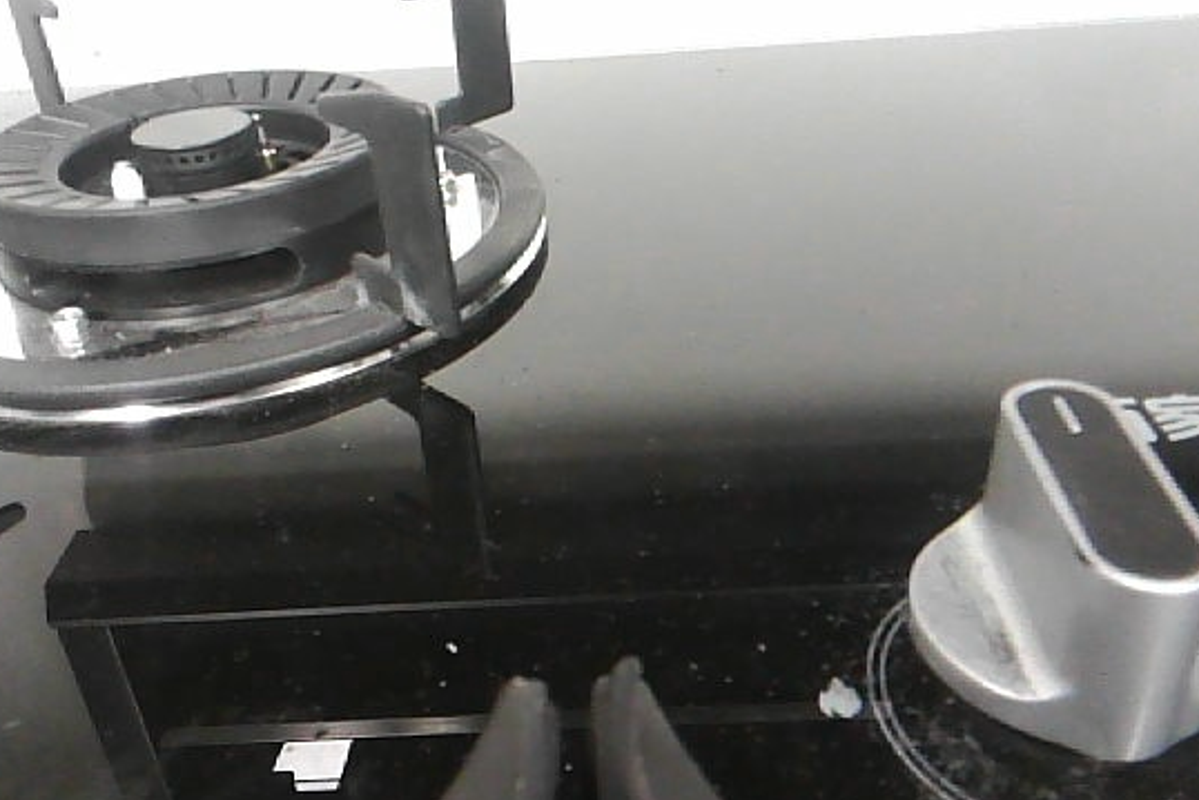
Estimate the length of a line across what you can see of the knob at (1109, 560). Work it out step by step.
Real span ≈ 3.7 cm
Endpoints: (1019, 729), (1162, 464)
Span in pixels = √((1162 - 1019)² + (729 - 464)²) = 301 px
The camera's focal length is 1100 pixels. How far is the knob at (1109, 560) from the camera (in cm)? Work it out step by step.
Depth = focal length · real span / span in pixels = 1100 · 3.7 / 301 = 13.5 cm
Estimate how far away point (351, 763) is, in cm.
16.5
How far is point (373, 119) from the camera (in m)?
0.239
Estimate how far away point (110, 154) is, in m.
0.324
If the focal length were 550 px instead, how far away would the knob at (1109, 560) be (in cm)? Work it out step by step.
Depth = focal length · real span / span in pixels = 550 · 3.7 / 301 = 6.8 cm
